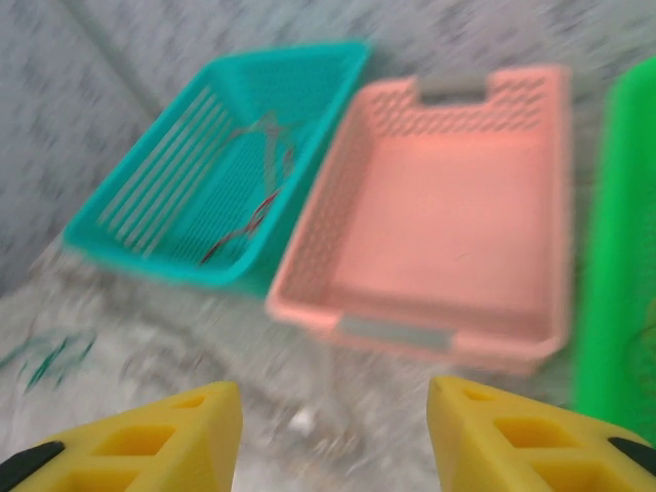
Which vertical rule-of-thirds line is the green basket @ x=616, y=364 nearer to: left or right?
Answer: right
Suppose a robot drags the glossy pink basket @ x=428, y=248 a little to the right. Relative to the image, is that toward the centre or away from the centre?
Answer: away from the centre
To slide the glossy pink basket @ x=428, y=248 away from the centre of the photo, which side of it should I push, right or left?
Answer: left
